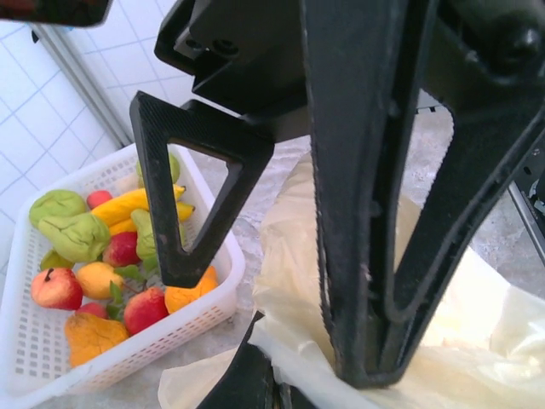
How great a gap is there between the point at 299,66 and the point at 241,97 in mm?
36

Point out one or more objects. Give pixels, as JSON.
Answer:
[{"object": "film", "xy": [315, 256]}]

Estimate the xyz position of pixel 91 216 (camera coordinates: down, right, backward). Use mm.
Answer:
(15, -245, -451)

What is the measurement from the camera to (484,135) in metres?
0.07

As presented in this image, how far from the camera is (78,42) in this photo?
2.128 feet

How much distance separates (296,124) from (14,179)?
0.61 meters

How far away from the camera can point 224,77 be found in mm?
125

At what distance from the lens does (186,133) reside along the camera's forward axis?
0.453ft

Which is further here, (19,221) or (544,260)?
(19,221)

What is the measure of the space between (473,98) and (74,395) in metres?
0.49

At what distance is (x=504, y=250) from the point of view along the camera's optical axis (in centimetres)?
38.5

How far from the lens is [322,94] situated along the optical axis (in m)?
0.05

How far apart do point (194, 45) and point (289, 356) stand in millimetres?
107

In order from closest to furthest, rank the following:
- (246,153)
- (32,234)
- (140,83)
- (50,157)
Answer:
(246,153)
(32,234)
(50,157)
(140,83)

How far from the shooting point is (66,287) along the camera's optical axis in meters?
0.39

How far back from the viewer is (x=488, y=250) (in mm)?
391

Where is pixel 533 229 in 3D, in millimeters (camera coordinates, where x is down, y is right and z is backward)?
(28, 311, -391)

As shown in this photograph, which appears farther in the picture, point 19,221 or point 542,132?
point 19,221
